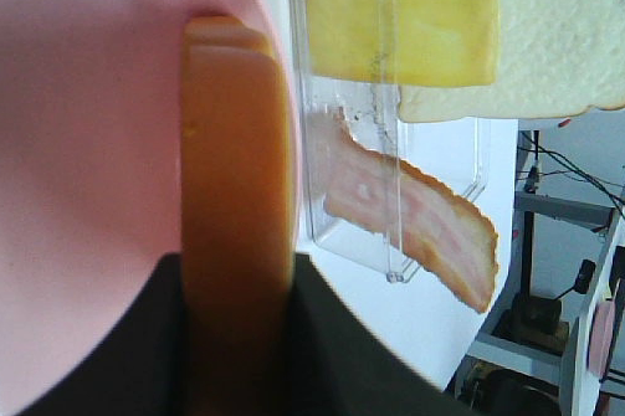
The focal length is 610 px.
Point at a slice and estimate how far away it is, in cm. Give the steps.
Pixel: (236, 163)
Endpoints: (183, 240), (292, 240)
Size in pixels = 292 − 183 = 109 px
Physical size ≈ 1.8 cm
Distance from the camera = focal length × physical size / size in pixels = 610 × 1.8 / 109 = 10.1 cm
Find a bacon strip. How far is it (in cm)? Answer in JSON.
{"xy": [449, 236], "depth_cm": 25.3}
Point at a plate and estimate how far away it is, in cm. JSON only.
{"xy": [15, 0], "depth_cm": 16.6}
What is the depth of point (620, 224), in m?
1.911
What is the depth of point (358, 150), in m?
0.285
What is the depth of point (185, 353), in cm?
9.8
